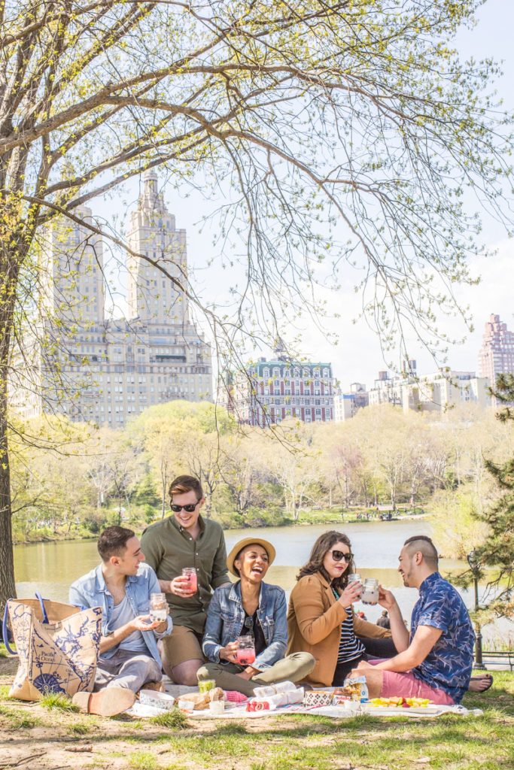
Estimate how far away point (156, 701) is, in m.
3.664
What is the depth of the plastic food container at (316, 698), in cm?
377.3
